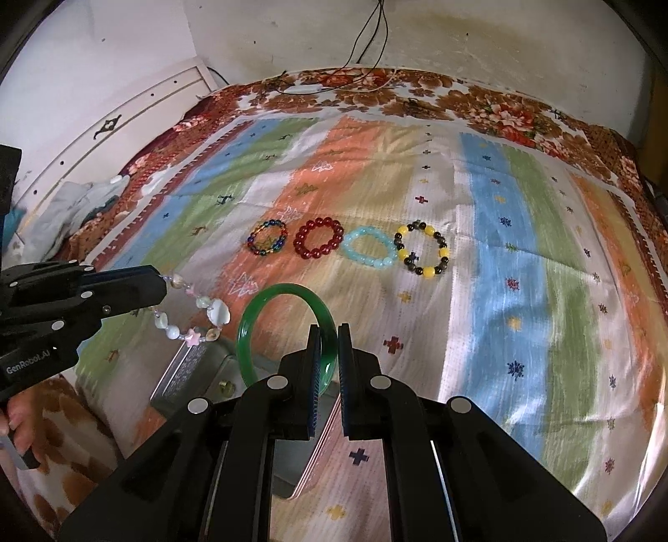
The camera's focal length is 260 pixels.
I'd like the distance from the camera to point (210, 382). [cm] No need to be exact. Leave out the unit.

22

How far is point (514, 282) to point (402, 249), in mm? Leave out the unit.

158

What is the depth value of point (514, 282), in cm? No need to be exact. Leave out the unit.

27

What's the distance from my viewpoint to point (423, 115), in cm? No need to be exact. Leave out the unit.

59

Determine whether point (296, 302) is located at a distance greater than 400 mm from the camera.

No.

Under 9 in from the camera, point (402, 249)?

No.

